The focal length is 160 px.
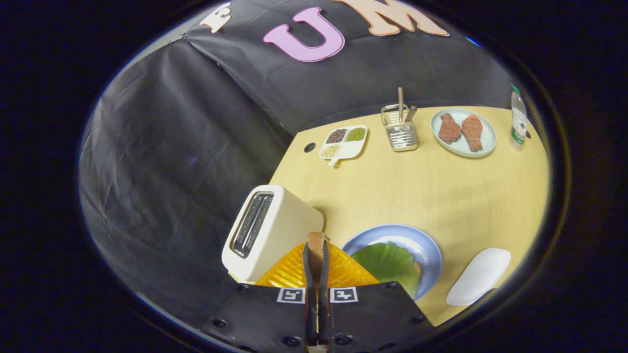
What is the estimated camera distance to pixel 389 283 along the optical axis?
66mm

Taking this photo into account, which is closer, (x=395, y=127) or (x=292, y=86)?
(x=395, y=127)

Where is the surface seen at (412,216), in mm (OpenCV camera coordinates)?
(196, 81, 286)

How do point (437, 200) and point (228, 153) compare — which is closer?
point (437, 200)

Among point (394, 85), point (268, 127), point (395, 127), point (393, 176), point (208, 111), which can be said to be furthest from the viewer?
point (268, 127)

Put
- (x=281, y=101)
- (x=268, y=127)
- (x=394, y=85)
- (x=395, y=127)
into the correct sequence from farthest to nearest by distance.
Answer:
(x=268, y=127) → (x=281, y=101) → (x=394, y=85) → (x=395, y=127)

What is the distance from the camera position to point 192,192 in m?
0.514

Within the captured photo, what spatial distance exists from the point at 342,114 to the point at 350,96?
0.382 ft

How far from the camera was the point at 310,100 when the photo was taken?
25.86 inches

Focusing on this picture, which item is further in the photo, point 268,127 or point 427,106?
point 268,127

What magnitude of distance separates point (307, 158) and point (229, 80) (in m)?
0.667

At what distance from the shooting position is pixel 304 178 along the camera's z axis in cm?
53.0

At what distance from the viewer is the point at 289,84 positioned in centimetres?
59.4

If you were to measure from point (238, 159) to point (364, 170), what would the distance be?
558 mm

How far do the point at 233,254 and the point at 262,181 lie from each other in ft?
1.850

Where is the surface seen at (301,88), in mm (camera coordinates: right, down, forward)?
(-74, -487, 608)

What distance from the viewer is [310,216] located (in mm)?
324

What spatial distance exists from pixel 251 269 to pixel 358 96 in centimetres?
75.1

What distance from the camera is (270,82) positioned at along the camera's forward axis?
1.935 feet

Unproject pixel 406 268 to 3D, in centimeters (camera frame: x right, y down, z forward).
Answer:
(14.9, 16.6, 20.4)

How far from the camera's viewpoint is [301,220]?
30.1 centimetres

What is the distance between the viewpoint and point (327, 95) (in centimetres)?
61.6

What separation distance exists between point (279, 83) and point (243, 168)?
493 millimetres
